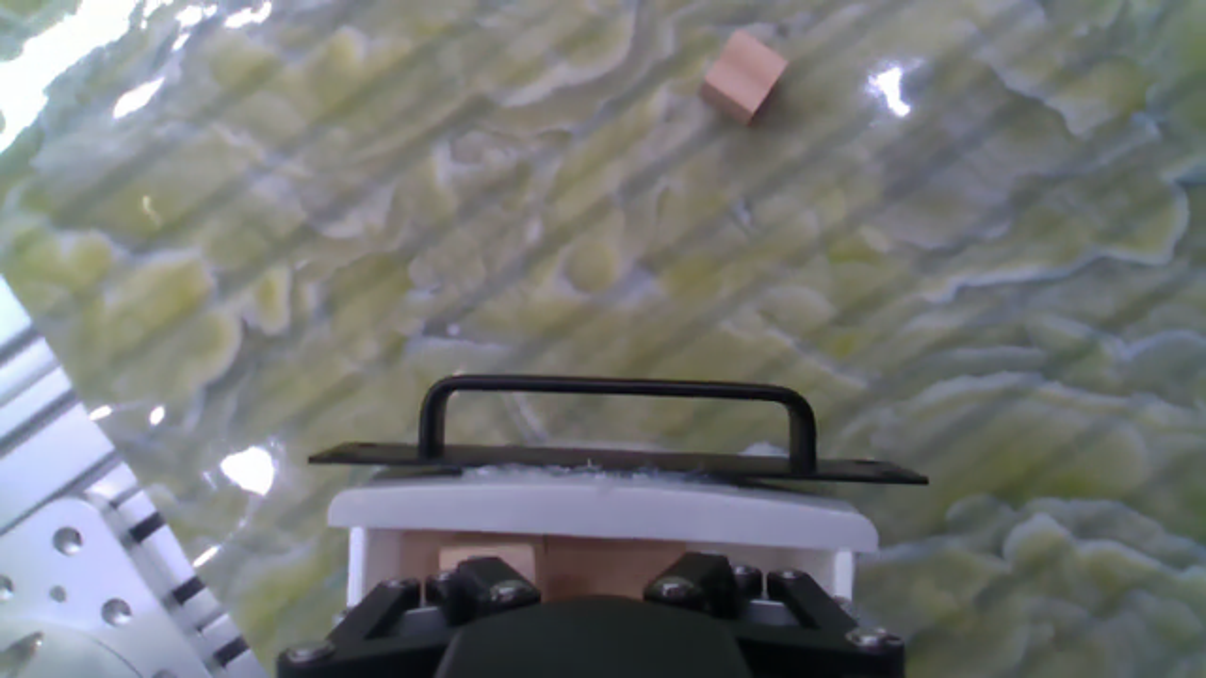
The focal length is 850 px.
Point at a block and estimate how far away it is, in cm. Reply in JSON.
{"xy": [747, 68], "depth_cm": 41.0}
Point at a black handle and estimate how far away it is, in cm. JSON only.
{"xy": [713, 388], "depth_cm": 29.4}
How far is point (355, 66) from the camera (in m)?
0.45
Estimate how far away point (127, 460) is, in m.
0.46
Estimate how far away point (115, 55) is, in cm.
45.1
